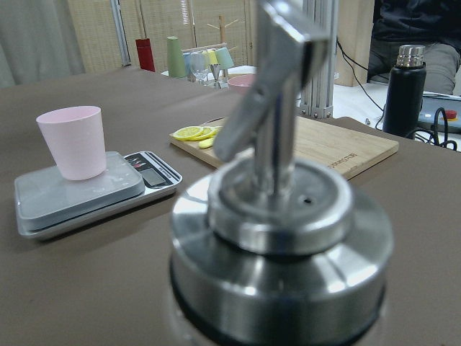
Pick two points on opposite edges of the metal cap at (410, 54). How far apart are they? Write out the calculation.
Physical span ~ 4.4 cm
Edge pixels: (410, 45), (410, 66)
Span in the image = 66 - 45 = 21 px
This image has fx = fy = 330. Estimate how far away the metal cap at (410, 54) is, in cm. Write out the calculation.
Distance from the camera = focal length * physical span / span in the image = 330 * 4.4 / 21 = 69.1 cm
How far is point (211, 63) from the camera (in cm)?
142.2
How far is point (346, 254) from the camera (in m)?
0.135
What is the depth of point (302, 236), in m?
0.127
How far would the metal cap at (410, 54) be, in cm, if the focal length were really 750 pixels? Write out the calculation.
Distance from the camera = focal length * physical span / span in the image = 750 * 4.4 / 21 = 157.1 cm
